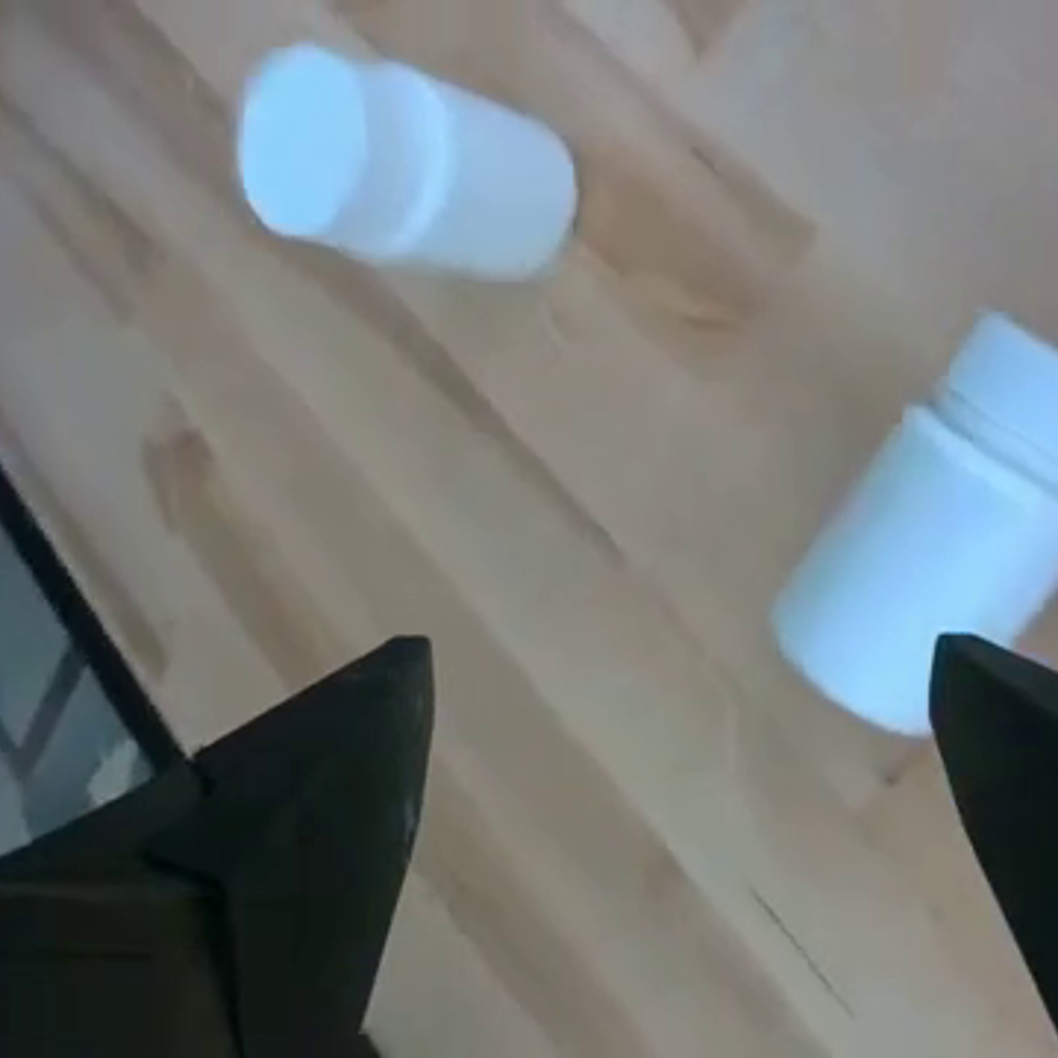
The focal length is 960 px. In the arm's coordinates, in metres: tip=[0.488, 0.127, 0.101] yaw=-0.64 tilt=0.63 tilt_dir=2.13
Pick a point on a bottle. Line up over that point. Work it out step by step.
Bottle: pixel (956, 539)
Where the gripper would land: (899, 585)
Error right in the image ~ 0.009 m
Error up in the image ~ 0.009 m
Image right, in the arm's axes = (cos(yaw), sin(yaw)) = (cos(-0.64), sin(-0.64)) = (0.802, -0.597)
Image up, in the arm's axes = (-sin(yaw), cos(yaw)) = (0.597, 0.802)
Move = error right * image right + error up * image up = 0.009 * (0.802, -0.597) + 0.009 * (0.597, 0.802) = (0.013, 0.002) m
Target = tip + move = (0.488, 0.127) + (0.013, 0.002) = (0.501, 0.129) m
Length of the move = sqrt(0.013**2 + 0.002**2) = 0.013 m
Lined up to begin with (within 0.02 m)? 0.013 < 0.02, so yes
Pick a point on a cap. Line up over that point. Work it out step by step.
Cap: pixel (1027, 401)
Where the gripper would land: (899, 585)
Error right in the image ~ 0.018 m
Error up in the image ~ 0.032 m
Image right, in the arm's axes = (cos(yaw), sin(yaw)) = (cos(-0.64), sin(-0.64)) = (0.802, -0.597)
Image up, in the arm's axes = (-sin(yaw), cos(yaw)) = (0.597, 0.802)
Move = error right * image right + error up * image up = 0.018 * (0.802, -0.597) + 0.032 * (0.597, 0.802) = (0.034, 0.015) m
Target = tip + move = (0.488, 0.127) + (0.034, 0.015) = (0.522, 0.142) m
Length of the move = sqrt(0.034**2 + 0.015**2) = 0.037 m
Lined up to begin with (within 0.02 m)? 0.037 >= 0.02, so no
